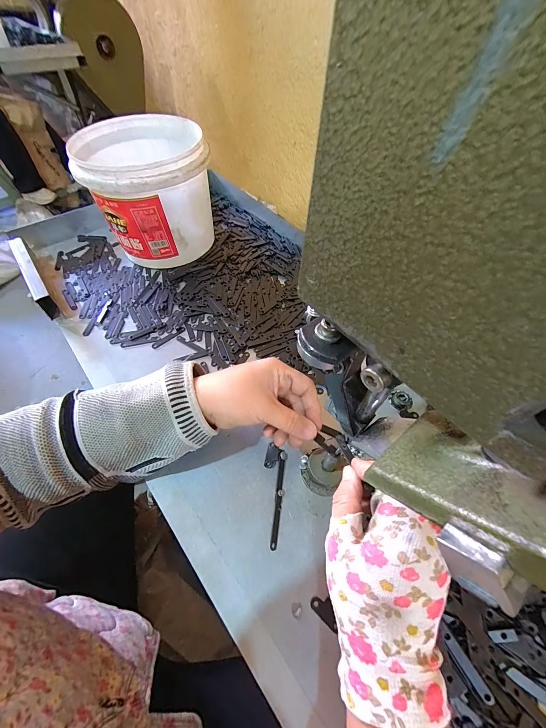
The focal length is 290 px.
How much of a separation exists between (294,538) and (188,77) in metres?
2.414

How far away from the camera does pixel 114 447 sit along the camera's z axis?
0.846 feet

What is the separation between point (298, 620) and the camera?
0.238m

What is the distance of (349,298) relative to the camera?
0.095 m

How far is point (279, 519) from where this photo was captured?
0.918 feet

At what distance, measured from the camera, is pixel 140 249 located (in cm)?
45.3

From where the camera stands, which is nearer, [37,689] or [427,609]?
[427,609]

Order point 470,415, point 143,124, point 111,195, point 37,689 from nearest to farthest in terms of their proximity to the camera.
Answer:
1. point 470,415
2. point 37,689
3. point 111,195
4. point 143,124

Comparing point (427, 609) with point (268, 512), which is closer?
point (427, 609)

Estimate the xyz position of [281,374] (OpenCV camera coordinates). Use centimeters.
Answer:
(0.8, 1.0, 27.9)

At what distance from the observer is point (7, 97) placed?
1555 millimetres

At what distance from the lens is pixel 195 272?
18.93 inches

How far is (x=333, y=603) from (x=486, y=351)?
0.629 ft

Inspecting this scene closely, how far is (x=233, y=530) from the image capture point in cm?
27.5

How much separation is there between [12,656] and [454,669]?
309 millimetres

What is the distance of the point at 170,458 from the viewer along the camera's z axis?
10.83 inches

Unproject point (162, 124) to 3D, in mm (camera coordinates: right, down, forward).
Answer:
(-173, -377, 456)

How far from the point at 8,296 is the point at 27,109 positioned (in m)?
1.057

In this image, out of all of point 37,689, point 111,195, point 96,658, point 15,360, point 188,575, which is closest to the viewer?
point 37,689

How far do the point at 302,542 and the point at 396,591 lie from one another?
0.124 m

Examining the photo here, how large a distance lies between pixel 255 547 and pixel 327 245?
0.896 ft

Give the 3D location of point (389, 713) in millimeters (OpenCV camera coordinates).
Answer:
(60, 181, 150)
